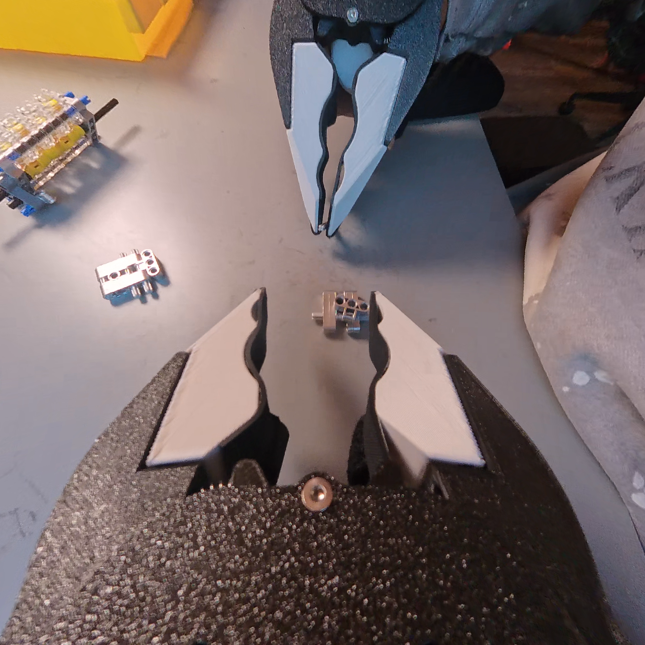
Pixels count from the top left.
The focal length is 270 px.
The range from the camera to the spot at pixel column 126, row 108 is 0.266 m.
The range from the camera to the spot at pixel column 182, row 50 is 0.311 m.
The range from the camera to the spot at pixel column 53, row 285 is 0.188 m.
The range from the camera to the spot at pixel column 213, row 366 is 0.087 m.
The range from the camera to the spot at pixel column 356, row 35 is 0.152 m.
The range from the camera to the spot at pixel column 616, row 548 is 0.142 m.
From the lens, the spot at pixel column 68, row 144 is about 0.219 m away.
